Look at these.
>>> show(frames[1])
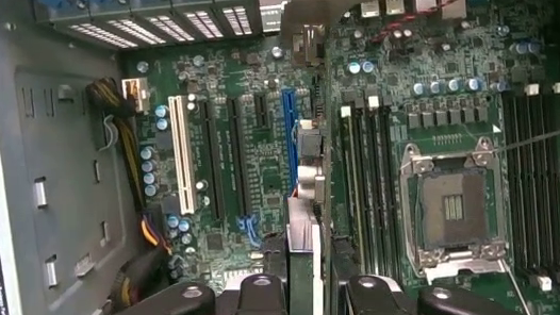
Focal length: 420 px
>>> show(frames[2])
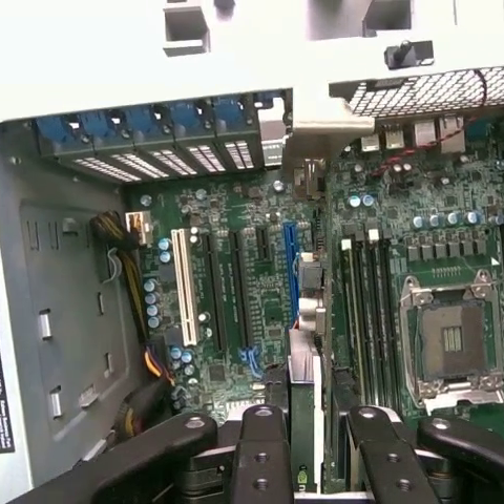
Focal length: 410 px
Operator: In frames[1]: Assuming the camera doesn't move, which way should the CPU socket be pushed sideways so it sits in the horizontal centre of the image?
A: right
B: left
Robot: B
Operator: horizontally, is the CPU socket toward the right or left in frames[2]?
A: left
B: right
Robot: B
